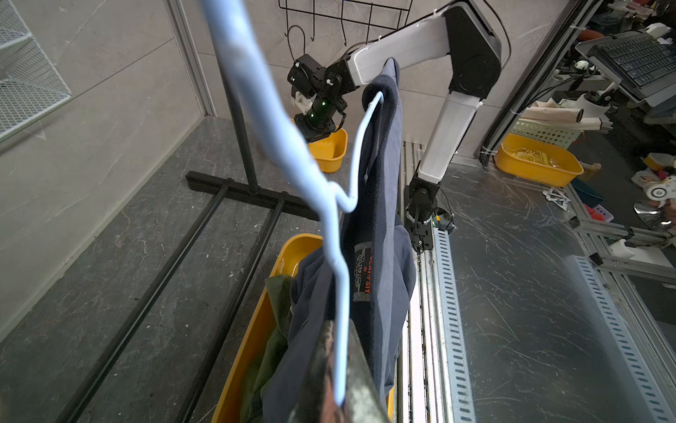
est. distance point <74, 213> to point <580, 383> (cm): 109.3
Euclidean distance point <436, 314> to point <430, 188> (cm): 26.3
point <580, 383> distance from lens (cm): 45.6
